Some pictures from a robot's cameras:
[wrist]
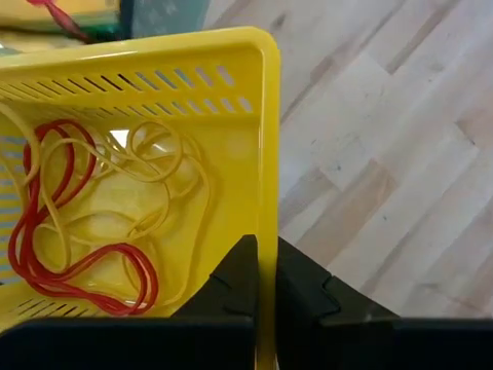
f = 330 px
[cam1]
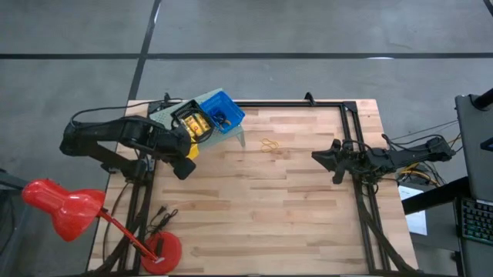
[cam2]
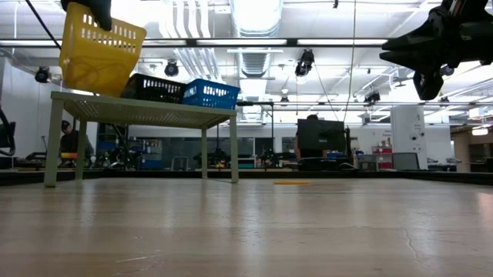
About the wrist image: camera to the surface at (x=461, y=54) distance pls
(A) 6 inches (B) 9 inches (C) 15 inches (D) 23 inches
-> C
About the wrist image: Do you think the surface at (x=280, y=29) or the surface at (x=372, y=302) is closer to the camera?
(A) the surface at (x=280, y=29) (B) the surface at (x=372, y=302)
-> B
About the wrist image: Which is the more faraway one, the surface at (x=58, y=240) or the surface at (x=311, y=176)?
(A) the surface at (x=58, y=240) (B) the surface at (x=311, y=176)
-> B
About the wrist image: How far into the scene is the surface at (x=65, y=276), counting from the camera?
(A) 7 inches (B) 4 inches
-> A
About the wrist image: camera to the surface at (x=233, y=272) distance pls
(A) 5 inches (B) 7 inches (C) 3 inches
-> C
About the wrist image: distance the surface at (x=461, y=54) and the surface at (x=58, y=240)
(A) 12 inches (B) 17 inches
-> B
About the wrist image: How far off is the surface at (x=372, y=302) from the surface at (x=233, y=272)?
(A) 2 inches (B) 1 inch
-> B
